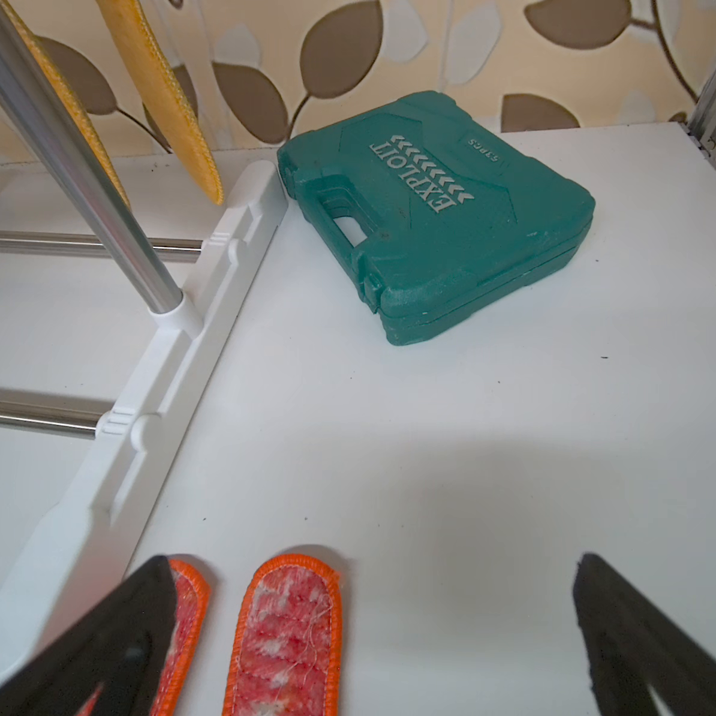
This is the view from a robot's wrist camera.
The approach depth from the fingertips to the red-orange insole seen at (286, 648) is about 5.8 cm.
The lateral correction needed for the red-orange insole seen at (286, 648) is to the left.
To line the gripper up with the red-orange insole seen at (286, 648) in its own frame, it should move 4.4 cm left and 13.0 cm down.
